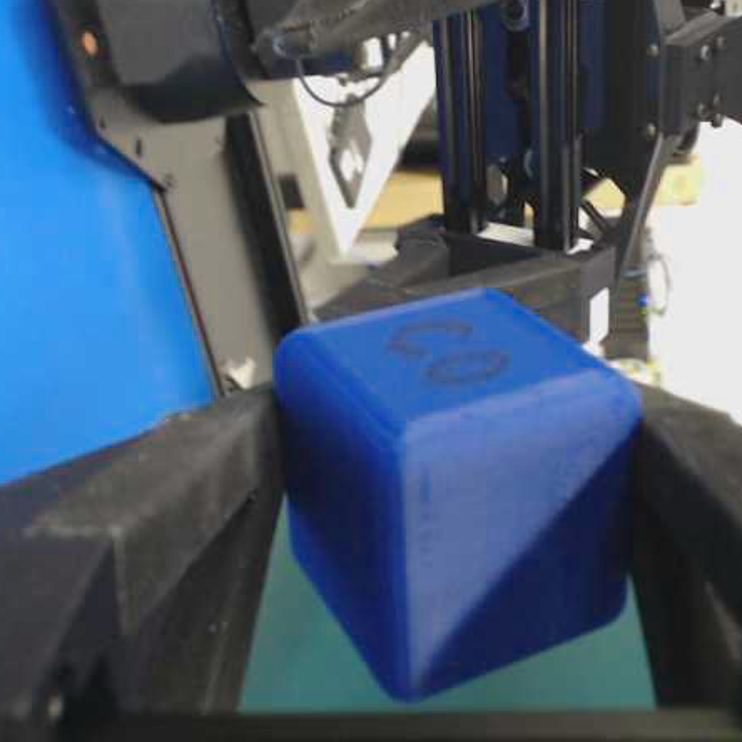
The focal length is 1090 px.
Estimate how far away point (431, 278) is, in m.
0.320
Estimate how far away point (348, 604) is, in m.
0.147
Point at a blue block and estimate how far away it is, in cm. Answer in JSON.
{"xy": [457, 437], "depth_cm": 12.9}
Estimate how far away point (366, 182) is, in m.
1.226
